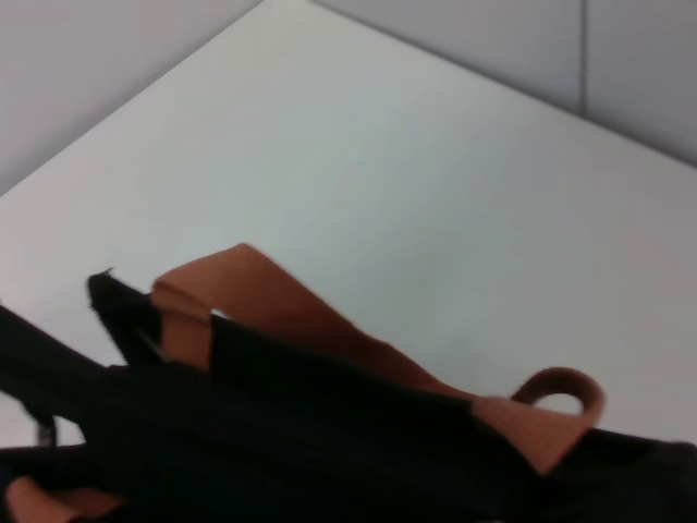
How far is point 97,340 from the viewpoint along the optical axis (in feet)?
1.685

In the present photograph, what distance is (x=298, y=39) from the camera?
68.3 centimetres

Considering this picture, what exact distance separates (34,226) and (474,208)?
41.0 centimetres

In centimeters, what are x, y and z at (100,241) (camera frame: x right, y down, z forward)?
(-22.3, -1.9, 58.2)

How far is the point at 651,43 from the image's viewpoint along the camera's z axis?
42.8 cm

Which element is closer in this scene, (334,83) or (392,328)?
(392,328)

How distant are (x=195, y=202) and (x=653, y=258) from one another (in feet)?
1.207

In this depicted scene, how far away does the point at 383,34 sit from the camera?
651mm

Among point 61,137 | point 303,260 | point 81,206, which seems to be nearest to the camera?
point 303,260

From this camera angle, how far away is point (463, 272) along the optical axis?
45.8 cm

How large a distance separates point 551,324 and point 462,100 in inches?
9.07

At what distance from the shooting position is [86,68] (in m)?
0.682

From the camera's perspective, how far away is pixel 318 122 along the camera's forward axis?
1.954 feet

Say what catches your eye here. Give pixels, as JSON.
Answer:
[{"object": "handle", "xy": [272, 304]}]

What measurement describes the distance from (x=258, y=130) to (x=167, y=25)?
199mm

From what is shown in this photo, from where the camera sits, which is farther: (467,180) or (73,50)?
(73,50)

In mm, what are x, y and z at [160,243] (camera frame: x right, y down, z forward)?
(-165, -16, 559)

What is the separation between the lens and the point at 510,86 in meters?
0.565
